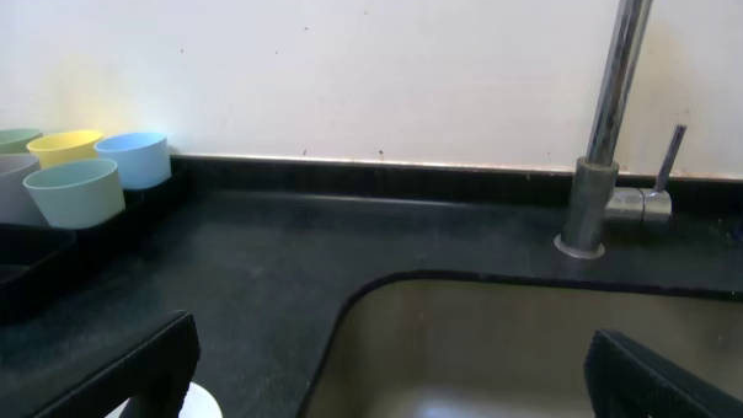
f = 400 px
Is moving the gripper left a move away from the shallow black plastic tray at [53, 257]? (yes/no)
No.
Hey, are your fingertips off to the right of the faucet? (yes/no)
No.
